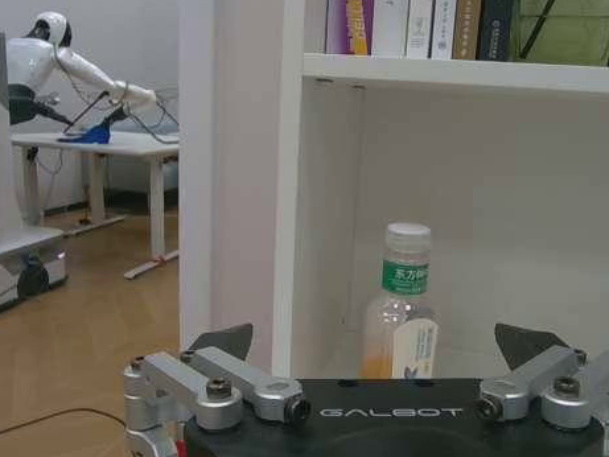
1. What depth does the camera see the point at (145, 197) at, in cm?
470.6 cm
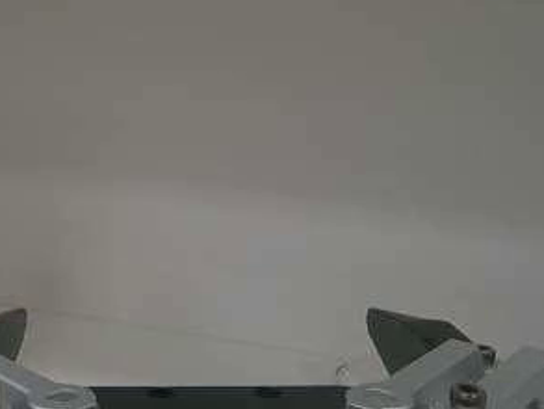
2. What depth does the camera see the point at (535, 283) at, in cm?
65.7 cm
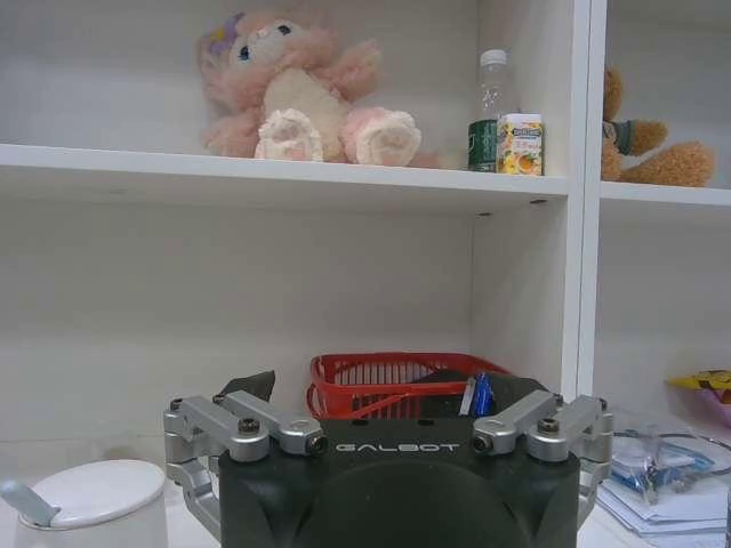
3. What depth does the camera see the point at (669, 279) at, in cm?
76.7 cm
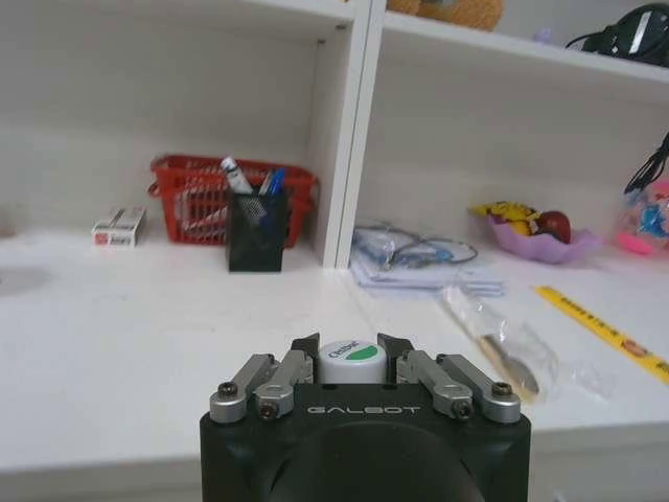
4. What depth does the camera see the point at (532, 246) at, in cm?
75.2 cm
